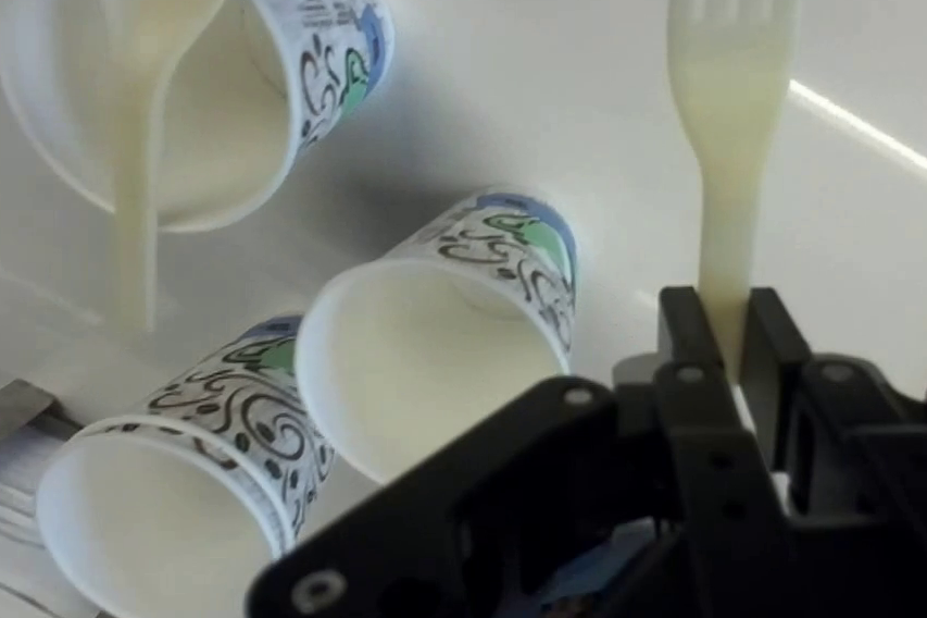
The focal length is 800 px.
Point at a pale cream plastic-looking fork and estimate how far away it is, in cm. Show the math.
Location: (731, 120)
Edges: (676, 105), (779, 113)
Span in the image = sqrt((779 - 676)^2 + (113 - 105)^2) = 103 px
True span: about 1.9 cm
Distance from the camera = focal length * true span / span in the image = 800 * 1.9 / 103 = 14.8 cm
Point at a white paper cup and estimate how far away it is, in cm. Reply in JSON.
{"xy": [413, 319], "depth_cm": 26.6}
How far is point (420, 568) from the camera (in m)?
0.087
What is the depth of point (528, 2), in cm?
31.1
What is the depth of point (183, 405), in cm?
27.4
